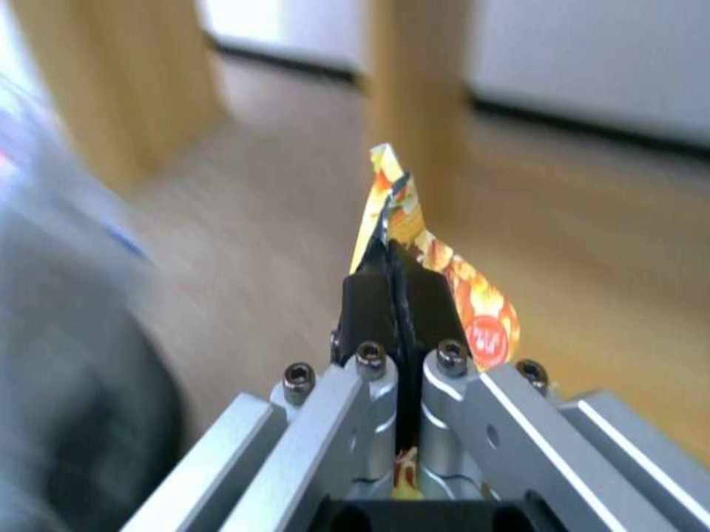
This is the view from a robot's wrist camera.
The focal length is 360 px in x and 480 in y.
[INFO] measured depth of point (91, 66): 69.7 cm
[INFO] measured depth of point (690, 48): 67.4 cm
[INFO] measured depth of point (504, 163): 62.9 cm
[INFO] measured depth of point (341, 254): 67.2 cm
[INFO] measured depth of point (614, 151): 80.0 cm
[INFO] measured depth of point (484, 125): 88.8 cm
